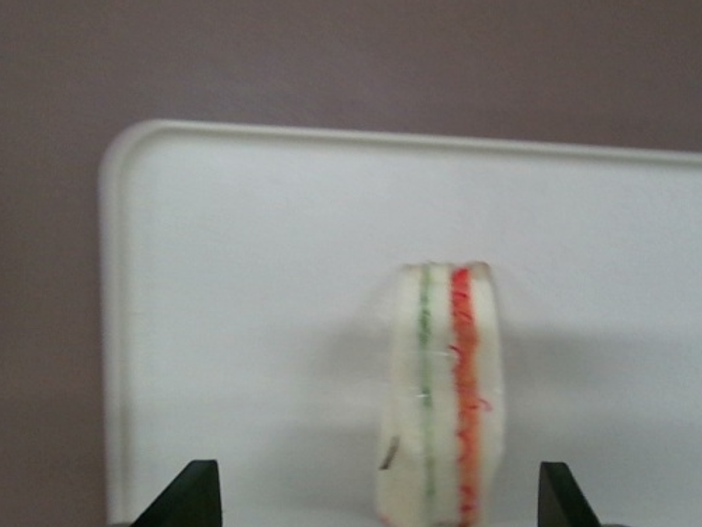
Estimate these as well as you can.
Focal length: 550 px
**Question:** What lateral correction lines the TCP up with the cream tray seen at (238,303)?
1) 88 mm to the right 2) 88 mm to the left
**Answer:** 2

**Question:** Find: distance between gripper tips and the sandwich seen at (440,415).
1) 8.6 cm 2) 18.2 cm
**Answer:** 1

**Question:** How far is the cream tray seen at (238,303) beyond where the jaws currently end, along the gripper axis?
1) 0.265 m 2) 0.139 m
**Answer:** 2

